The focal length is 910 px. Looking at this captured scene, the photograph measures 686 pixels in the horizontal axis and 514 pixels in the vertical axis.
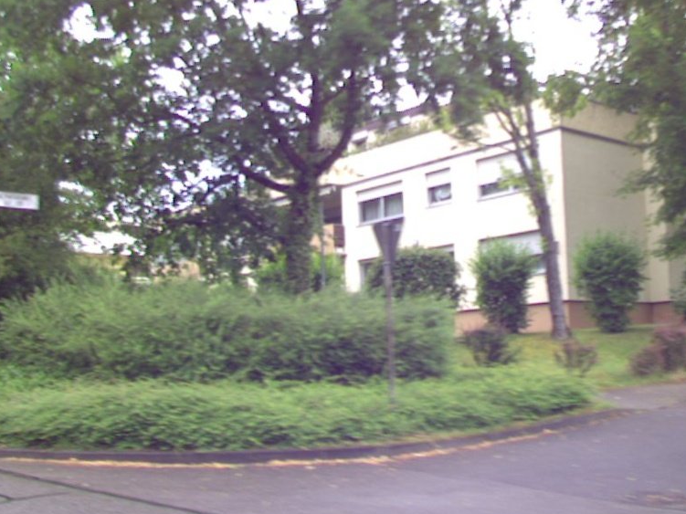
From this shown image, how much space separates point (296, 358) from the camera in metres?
12.9

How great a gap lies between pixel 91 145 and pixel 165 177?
154 centimetres

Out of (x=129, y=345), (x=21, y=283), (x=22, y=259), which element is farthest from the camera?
(x=21, y=283)

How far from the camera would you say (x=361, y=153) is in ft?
125

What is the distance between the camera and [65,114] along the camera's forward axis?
19.0 metres

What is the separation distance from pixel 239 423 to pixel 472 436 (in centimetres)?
309

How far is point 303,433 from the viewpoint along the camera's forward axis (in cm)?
1094

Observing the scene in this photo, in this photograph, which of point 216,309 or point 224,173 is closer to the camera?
point 216,309

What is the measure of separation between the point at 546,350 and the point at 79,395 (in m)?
12.0

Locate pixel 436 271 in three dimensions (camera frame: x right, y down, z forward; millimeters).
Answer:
(2423, 368, 23336)

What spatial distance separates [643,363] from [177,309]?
9.39 m

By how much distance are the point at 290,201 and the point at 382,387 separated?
4465 millimetres

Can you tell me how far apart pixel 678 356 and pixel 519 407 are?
650cm

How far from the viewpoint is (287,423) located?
10.9m

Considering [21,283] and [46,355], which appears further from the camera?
[21,283]

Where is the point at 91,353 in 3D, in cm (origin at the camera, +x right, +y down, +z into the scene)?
(-357, 135, 1321)

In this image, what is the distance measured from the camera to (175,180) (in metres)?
18.4

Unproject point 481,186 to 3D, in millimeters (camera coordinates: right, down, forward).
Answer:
(5057, -2445, 32817)

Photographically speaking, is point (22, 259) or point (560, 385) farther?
point (22, 259)

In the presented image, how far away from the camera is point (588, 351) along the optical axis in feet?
56.8

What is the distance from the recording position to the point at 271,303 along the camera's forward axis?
1322 cm

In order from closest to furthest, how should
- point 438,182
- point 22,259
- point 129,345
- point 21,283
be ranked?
1. point 129,345
2. point 22,259
3. point 21,283
4. point 438,182

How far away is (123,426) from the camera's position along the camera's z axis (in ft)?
35.0
